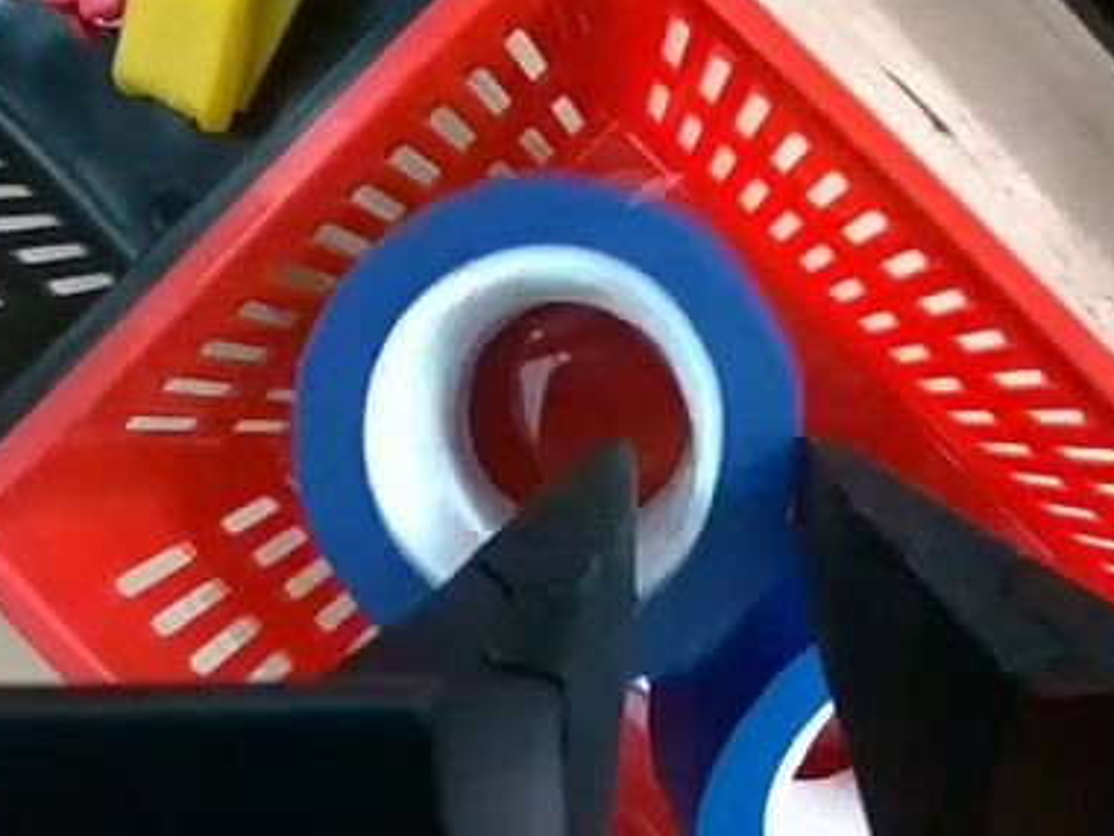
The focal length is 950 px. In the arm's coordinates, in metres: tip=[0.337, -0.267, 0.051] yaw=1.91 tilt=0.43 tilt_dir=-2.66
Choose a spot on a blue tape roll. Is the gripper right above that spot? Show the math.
Blue tape roll: pixel (555, 403)
Spot straight below the gripper: (722, 468)
Gap right in the picture ~ -0.027 m
Gap up in the picture ~ 0.005 m
Picture right, in the arm's axes = (cos(yaw), sin(yaw)) = (cos(1.91), sin(1.91)) = (-0.333, 0.943)
Picture up, in the arm's axes = (-sin(yaw), cos(yaw)) = (-0.943, -0.333)
Move = gap right * picture right + gap up * picture up = -0.027 * (-0.333, 0.943) + 0.005 * (-0.943, -0.333) = (0.004, -0.027) m
Goal = tip + move = (0.337, -0.267) + (0.004, -0.027) = (0.341, -0.294) m
Distance to move = sqrt(0.004**2 + (-0.027)**2) = 0.027 m
Lined up (within 0.02 m)? 0.027 >= 0.02, so no
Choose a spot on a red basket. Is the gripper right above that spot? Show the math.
Red basket: pixel (913, 324)
Spot straight below the gripper: (722, 468)
Gap right in the picture ~ 0.029 m
Gap up in the picture ~ 0.018 m
Picture right, in the arm's axes = (cos(yaw), sin(yaw)) = (cos(1.91), sin(1.91)) = (-0.333, 0.943)
Picture up, in the arm's axes = (-sin(yaw), cos(yaw)) = (-0.943, -0.333)
Move = gap right * picture right + gap up * picture up = 0.029 * (-0.333, 0.943) + 0.018 * (-0.943, -0.333) = (-0.027, 0.021) m
Goal = tip + move = (0.337, -0.267) + (-0.027, 0.021) = (0.310, -0.246) m
Distance to move = sqrt((-0.027)**2 + 0.021**2) = 0.034 m
Lined up (within 0.02 m)? 0.034 >= 0.02, so no
